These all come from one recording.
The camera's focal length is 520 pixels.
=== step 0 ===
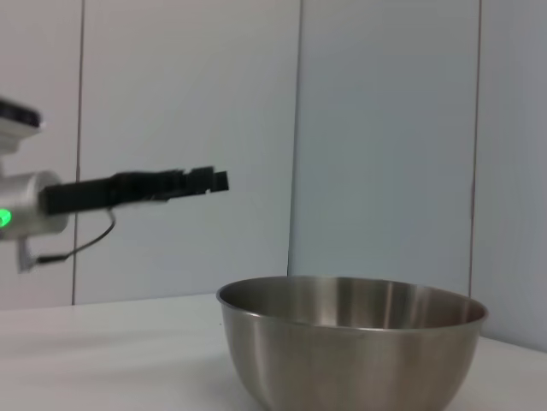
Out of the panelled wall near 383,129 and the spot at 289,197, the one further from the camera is the spot at 289,197.
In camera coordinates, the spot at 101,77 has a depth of 31.4 inches.
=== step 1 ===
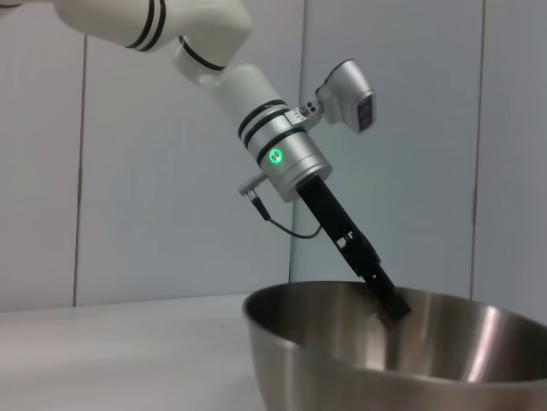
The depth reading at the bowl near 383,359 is 18.9 inches.
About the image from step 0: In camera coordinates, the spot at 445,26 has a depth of 30.0 inches.
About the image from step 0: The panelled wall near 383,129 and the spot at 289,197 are 10.2 inches apart.
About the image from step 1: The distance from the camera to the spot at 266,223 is 39.4 inches.
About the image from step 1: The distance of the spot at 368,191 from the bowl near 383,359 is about 17.5 inches.
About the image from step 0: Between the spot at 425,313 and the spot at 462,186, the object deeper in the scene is the spot at 462,186.
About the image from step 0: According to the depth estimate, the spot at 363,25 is 34.9 inches from the camera.
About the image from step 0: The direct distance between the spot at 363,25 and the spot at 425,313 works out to 22.1 inches.
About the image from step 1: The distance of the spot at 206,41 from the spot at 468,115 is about 16.3 inches.
